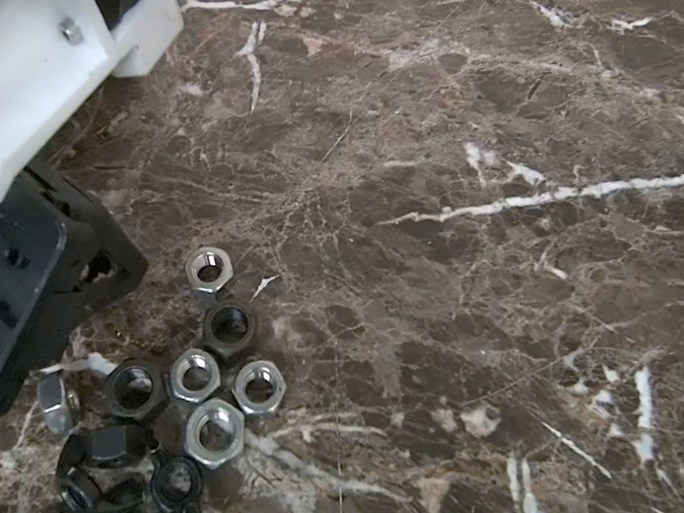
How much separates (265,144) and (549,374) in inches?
6.92

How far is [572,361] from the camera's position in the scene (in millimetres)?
255

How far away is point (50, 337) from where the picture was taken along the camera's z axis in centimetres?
15.2

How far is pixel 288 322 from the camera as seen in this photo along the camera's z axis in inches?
9.69

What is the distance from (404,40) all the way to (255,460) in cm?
24.9

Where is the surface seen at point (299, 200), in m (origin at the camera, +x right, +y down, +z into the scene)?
(-0.024, -0.027, 0.278)

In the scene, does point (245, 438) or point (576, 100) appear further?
point (576, 100)

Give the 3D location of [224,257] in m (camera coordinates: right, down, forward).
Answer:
(-0.057, 0.000, 0.247)

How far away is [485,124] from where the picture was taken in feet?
1.035

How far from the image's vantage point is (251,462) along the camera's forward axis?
0.217 meters

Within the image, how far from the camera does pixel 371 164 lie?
11.54 inches

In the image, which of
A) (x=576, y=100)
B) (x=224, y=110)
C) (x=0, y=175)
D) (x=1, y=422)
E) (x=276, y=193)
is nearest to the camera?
(x=0, y=175)

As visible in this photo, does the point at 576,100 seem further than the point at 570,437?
Yes

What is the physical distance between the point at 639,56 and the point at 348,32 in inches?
6.95

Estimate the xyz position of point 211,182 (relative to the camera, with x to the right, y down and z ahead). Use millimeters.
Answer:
(-71, -36, 277)

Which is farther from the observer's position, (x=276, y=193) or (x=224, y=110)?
(x=224, y=110)

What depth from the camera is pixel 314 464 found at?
22.0cm

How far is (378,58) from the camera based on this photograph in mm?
331

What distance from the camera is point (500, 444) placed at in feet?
0.766

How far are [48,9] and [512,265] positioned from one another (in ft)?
0.730

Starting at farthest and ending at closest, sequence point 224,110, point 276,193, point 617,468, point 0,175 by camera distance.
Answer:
point 224,110
point 276,193
point 617,468
point 0,175

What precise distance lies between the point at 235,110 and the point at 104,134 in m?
0.075

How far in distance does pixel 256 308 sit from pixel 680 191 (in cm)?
22.9
